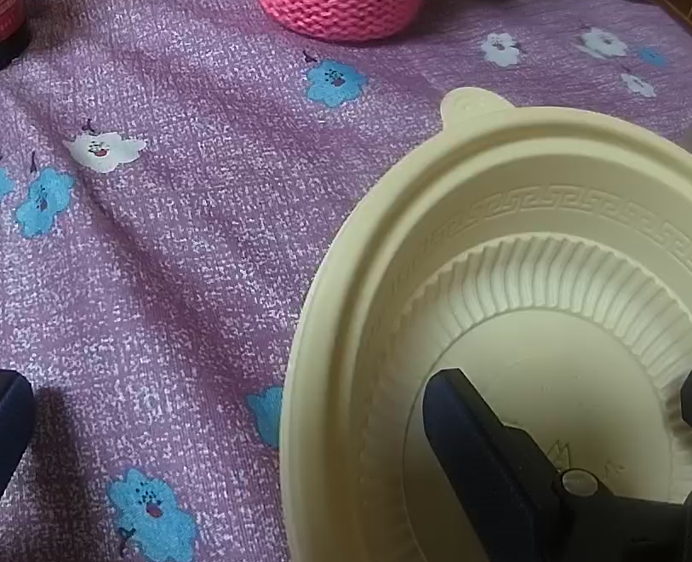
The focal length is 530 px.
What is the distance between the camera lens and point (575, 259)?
14.1 centimetres

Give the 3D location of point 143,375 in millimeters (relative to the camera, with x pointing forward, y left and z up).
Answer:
(115, 46, -23)

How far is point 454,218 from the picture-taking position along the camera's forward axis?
0.117 metres

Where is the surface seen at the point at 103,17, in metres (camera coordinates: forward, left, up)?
(0.189, 0.102, 0.115)

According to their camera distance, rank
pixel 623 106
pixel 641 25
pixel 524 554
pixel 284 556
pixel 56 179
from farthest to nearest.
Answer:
pixel 641 25 → pixel 623 106 → pixel 56 179 → pixel 284 556 → pixel 524 554

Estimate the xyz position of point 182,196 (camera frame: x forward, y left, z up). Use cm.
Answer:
(14.4, 4.7, 2.4)

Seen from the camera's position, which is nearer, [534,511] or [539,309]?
[534,511]

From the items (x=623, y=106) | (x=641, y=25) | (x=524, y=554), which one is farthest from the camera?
(x=641, y=25)

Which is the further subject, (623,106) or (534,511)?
(623,106)

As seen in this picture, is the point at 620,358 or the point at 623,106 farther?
the point at 623,106

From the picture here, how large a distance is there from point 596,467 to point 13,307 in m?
0.159

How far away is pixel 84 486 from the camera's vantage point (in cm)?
9.9

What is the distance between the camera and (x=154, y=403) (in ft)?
0.367

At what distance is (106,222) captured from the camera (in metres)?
0.133

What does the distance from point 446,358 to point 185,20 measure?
0.551ft

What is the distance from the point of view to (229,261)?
136mm

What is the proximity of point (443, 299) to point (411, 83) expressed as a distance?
0.098 m

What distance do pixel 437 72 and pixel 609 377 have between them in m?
0.134

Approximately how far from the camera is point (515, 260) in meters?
0.138

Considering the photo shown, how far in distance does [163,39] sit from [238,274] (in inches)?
4.60

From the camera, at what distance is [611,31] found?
0.776 ft

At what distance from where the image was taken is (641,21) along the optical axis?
0.252m

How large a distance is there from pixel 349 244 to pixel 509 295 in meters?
0.066
